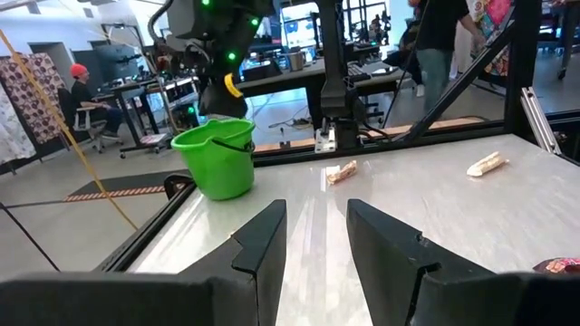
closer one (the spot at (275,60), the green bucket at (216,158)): the green bucket at (216,158)
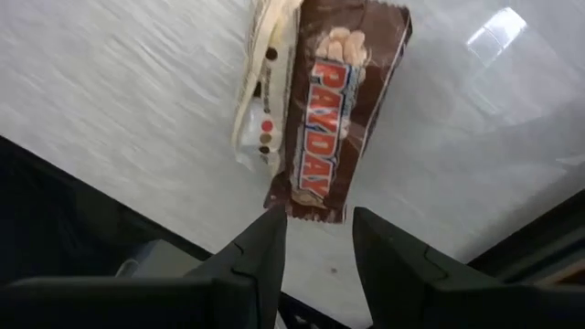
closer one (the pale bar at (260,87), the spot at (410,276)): the spot at (410,276)
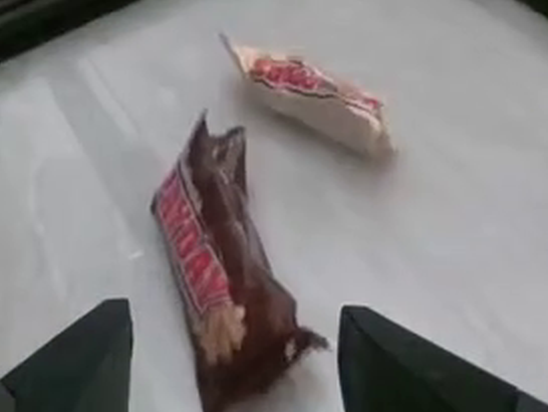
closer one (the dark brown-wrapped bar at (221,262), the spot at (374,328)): the spot at (374,328)
